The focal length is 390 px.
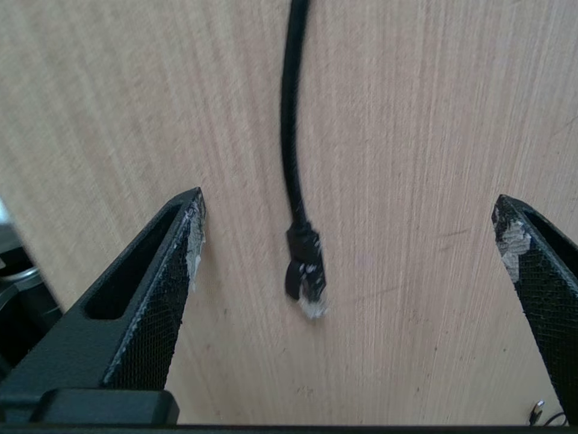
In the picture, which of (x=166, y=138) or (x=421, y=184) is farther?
(x=421, y=184)

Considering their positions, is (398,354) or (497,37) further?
(398,354)

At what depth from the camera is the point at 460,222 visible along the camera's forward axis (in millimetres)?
192

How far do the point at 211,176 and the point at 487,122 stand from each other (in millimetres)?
126

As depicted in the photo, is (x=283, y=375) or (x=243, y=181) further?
(x=283, y=375)

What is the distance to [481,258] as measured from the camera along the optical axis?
0.21m

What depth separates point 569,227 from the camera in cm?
24.2

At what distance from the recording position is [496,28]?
0.502 ft

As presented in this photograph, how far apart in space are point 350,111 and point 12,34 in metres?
0.10

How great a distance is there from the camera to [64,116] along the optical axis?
0.10 metres

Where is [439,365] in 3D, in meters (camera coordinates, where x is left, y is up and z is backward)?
(-0.095, -0.094, -0.241)

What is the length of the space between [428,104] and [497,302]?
0.493 feet

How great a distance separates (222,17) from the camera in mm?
111

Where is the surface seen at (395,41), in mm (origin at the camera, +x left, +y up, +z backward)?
(-38, 62, -137)

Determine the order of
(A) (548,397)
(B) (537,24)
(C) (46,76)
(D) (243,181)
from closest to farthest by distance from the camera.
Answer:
(C) (46,76), (D) (243,181), (B) (537,24), (A) (548,397)

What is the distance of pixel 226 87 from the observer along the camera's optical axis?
0.392ft

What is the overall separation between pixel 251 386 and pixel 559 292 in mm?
135

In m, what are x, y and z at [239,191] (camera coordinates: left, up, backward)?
(0.017, 0.009, -0.135)

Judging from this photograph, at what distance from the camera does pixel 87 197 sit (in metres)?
0.12

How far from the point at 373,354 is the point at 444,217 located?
0.268ft

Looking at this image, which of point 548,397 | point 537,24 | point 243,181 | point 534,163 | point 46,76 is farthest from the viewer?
point 548,397

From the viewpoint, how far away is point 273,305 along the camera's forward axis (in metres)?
0.16

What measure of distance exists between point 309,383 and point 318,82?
14.2 centimetres
